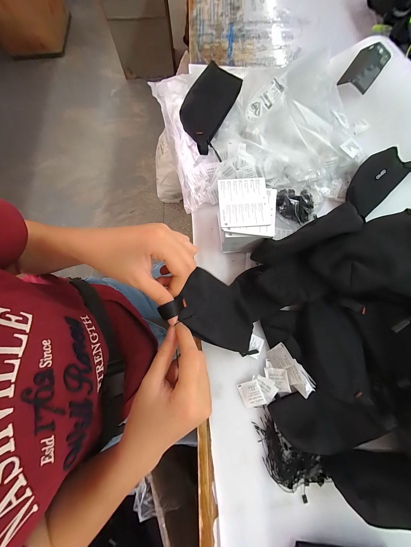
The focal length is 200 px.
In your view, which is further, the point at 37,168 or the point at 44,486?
the point at 37,168

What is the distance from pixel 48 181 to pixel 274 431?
1.88 m

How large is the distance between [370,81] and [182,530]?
1195mm

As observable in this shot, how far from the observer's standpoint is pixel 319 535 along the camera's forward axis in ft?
1.01

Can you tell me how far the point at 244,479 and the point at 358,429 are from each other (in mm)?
206

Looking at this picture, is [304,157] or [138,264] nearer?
[138,264]

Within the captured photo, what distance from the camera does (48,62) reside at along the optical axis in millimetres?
1730

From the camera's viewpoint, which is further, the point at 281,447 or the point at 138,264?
the point at 281,447

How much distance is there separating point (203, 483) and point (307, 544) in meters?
0.17

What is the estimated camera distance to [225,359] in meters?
0.38

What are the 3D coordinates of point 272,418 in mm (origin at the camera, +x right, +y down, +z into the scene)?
(114, 247, 341)

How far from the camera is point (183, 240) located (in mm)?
226

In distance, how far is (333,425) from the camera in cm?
32.4

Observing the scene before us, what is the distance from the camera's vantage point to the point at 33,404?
0.18 metres

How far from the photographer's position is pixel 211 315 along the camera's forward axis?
296 mm

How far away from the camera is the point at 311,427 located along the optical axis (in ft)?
1.06

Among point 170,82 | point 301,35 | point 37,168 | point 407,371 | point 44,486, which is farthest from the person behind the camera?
point 37,168

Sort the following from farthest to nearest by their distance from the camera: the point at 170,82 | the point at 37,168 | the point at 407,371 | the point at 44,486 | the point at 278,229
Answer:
the point at 37,168
the point at 170,82
the point at 278,229
the point at 407,371
the point at 44,486

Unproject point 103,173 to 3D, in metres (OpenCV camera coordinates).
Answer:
(-0.701, -0.689, 1.372)

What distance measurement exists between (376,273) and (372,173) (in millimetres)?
290

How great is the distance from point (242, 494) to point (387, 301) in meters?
0.41

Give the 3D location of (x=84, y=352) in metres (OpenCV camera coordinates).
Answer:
(-0.143, 0.094, 0.236)

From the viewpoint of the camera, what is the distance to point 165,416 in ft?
0.57
